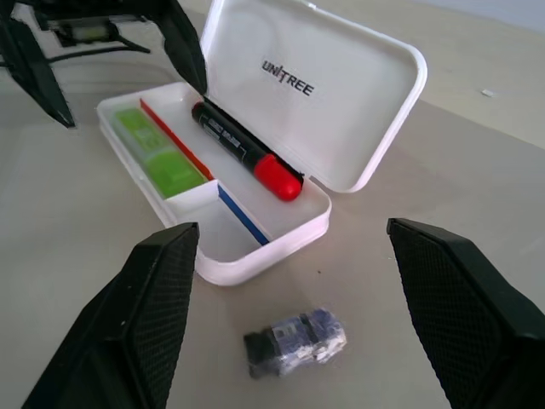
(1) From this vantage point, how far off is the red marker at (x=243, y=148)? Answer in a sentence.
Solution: The red marker at (x=243, y=148) sits about 24 cm away.
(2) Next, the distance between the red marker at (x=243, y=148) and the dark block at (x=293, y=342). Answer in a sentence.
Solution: They're about 14 cm apart.
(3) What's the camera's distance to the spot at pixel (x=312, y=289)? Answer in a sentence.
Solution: It's roughly 18 cm from the lens.
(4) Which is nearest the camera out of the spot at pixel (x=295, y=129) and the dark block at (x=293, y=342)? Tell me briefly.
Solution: Looks like the dark block at (x=293, y=342).
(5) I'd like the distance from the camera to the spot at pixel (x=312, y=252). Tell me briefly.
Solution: Maybe 20 cm.
